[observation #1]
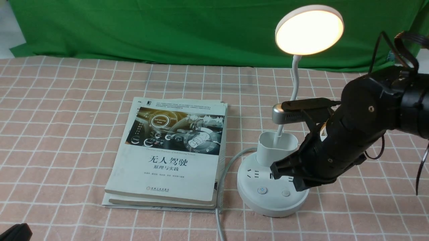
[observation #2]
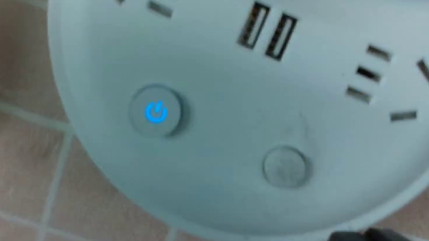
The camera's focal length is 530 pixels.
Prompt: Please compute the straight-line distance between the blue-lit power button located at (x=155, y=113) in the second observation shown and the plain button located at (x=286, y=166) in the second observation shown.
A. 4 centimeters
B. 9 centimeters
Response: A

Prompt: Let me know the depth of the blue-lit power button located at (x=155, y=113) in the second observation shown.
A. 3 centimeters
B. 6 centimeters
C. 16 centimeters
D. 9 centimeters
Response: C

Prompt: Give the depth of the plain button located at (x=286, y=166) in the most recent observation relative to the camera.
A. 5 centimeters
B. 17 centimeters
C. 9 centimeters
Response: B

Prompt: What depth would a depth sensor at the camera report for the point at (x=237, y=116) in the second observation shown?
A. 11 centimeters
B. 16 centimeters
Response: B

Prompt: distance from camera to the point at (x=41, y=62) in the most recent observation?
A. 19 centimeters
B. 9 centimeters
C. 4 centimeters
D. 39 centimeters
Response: A

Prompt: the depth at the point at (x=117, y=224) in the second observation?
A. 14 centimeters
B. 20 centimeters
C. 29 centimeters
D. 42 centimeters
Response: B

